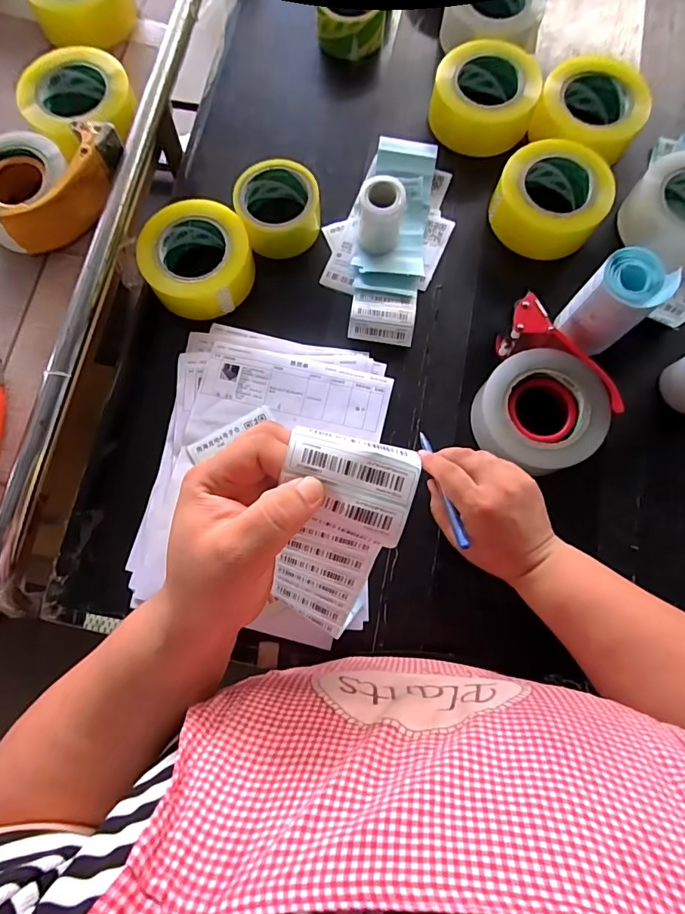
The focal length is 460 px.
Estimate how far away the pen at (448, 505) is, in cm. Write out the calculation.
Edge pixels: (421, 431), (465, 549)
Actual size across the line of sight ≈ 11.7 cm
Size in pixels = √((465 − 421)² + (549 − 431)²) = 126 px
Distance from the camera = focal length × actual size ÷ size in pixels = 460 × 11.7 ÷ 126 = 42.7 cm
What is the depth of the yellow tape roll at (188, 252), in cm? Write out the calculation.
Edge pixels: (195, 198), (195, 320)
Actual size across the line of sight ≈ 13.9 cm
Size in pixels = 320 − 198 = 122 px
Distance from the camera = focal length × actual size ÷ size in pixels = 460 × 13.9 ÷ 122 = 52.4 cm
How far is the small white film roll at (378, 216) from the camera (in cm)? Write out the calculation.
Edge pixels: (380, 175), (380, 256)
Actual size across the line of sight ≈ 9.3 cm
Size in pixels = 256 − 175 = 81 px
Distance from the camera = focal length × actual size ÷ size in pixels = 460 × 9.3 ÷ 81 = 52.8 cm
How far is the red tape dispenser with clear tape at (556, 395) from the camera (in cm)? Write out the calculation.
Edge pixels: (496, 339), (597, 449)
Actual size across the line of sight ≈ 15.6 cm
Size in pixels = √((597 − 496)² + (449 − 339)²) = 149 px
Distance from the camera = focal length × actual size ÷ size in pixels = 460 × 15.6 ÷ 149 = 48.2 cm
